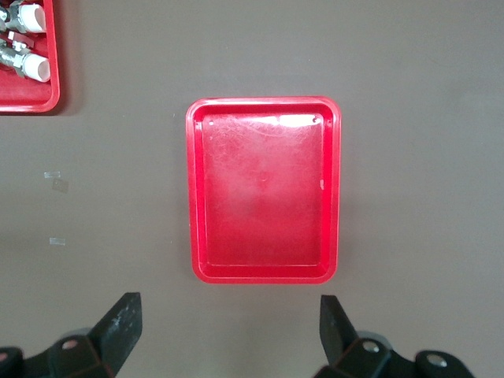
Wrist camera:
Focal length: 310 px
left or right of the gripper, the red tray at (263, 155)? Right
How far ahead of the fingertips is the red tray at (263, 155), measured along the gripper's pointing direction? 40.1 cm
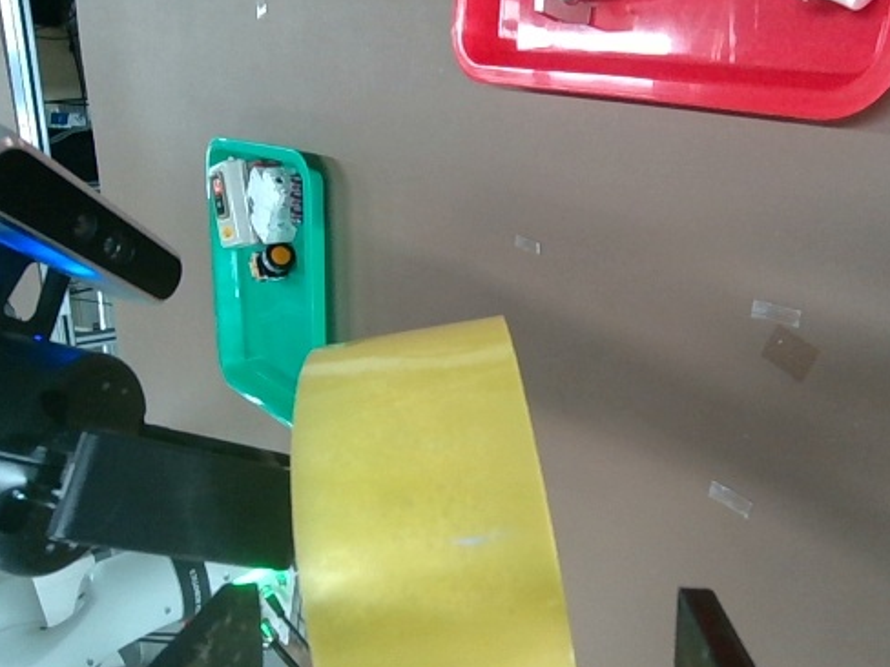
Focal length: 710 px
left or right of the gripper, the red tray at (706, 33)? Right
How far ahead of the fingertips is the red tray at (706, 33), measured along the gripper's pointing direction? 28.2 cm
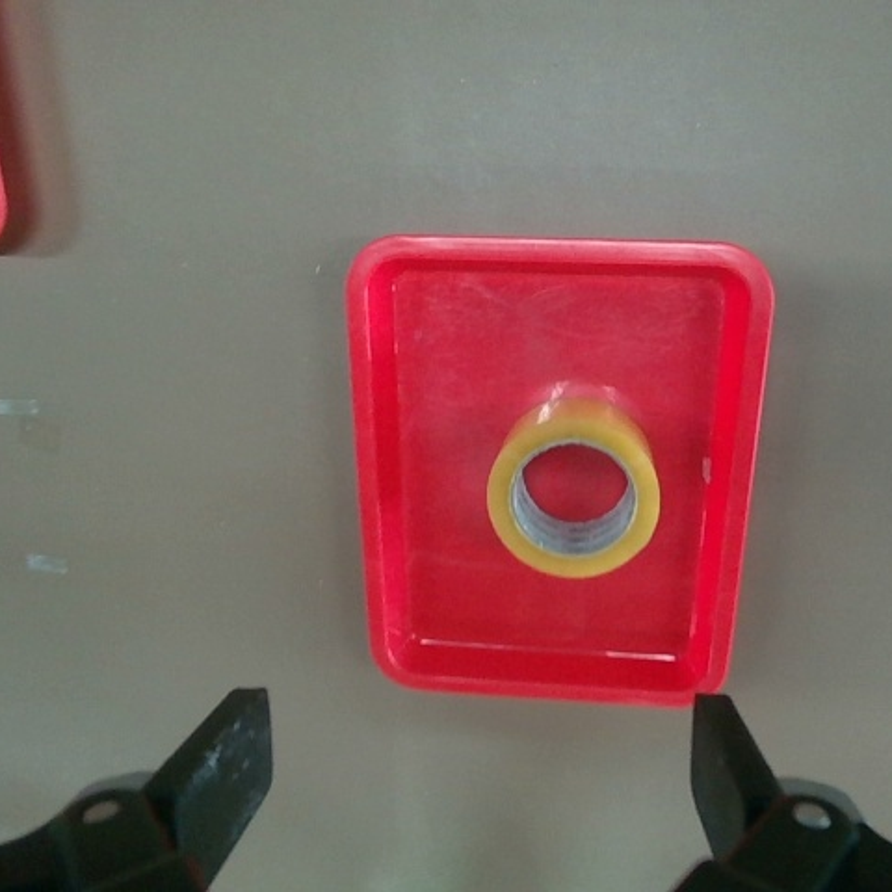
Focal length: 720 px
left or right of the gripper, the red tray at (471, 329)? Left
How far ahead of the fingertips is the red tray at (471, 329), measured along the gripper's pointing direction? 33.2 cm
